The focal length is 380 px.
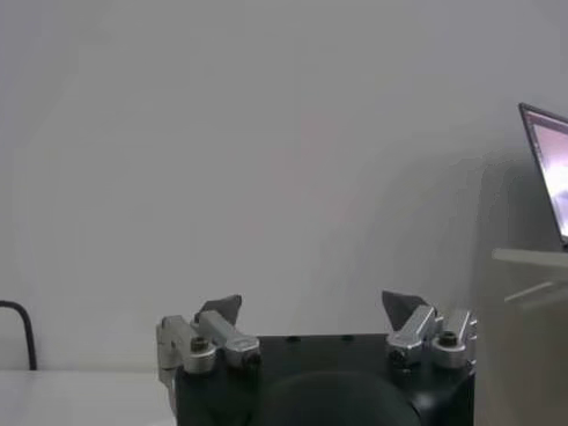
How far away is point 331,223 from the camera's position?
0.57m

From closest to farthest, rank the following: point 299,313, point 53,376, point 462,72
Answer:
1. point 53,376
2. point 299,313
3. point 462,72

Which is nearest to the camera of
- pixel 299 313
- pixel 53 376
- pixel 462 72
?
pixel 53 376

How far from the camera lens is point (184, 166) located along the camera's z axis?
52.7 cm

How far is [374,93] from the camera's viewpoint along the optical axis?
1.960ft

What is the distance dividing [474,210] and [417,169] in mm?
132

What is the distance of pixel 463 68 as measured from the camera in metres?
0.64

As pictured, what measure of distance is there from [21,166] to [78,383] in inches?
10.70

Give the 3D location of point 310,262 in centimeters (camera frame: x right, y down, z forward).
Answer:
(4.0, 7.3, 56.4)

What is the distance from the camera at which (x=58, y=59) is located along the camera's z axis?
1.627ft

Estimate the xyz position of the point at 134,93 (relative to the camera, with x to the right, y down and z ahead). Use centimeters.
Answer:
(-19.6, -15.8, 51.5)

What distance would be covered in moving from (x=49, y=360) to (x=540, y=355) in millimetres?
777

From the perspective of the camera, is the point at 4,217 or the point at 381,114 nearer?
the point at 4,217

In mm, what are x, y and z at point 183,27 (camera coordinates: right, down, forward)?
(-136, -252, 529)

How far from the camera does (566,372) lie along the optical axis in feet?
2.16

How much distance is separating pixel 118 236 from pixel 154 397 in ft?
0.67

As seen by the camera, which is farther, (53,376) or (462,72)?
(462,72)

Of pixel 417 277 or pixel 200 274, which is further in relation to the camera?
pixel 417 277

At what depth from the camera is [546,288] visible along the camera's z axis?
1.643 feet

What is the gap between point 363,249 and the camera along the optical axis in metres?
0.58

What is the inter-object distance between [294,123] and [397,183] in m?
0.19

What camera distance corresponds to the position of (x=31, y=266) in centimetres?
48.1

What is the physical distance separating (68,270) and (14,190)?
0.12m
